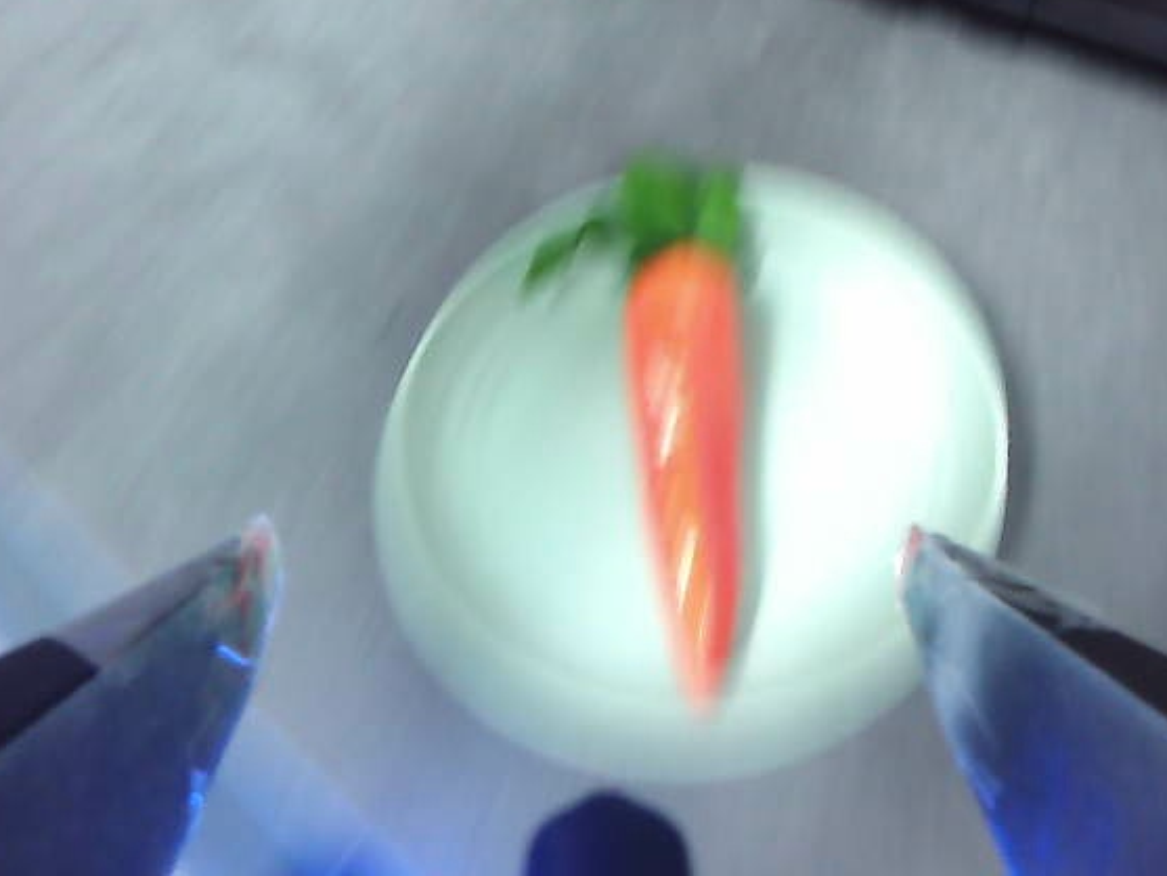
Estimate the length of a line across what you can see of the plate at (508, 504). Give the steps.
True size ≈ 21.1 cm
Opposite edges: (376, 519), (1007, 435)
Apparent size = √((1007 − 376)² + (519 − 435)²) = 637 px
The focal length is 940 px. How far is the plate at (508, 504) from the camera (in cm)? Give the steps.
Distance = focal length × true size ÷ apparent size = 940 × 21.1 ÷ 637 = 31.1 cm
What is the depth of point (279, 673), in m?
0.325
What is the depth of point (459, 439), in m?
0.345
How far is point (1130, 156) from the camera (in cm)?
33.0
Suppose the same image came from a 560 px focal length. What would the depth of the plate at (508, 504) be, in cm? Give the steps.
Distance = focal length × true size ÷ apparent size = 560 × 21.1 ÷ 637 = 18.5 cm
